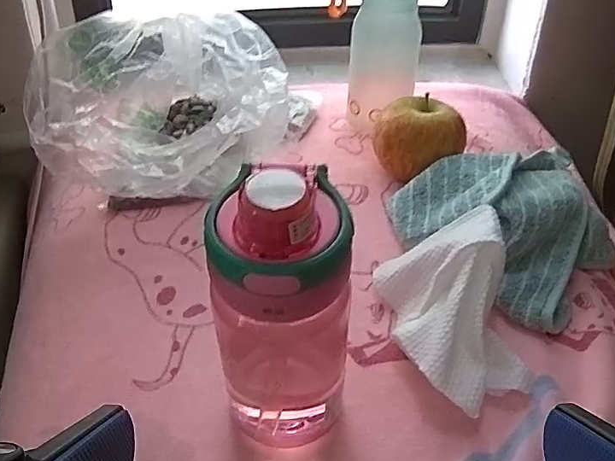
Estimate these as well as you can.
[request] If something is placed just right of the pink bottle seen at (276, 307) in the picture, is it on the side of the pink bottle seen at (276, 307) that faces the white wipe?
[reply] yes
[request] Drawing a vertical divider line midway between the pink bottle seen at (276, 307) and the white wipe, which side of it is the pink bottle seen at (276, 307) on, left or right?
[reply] left
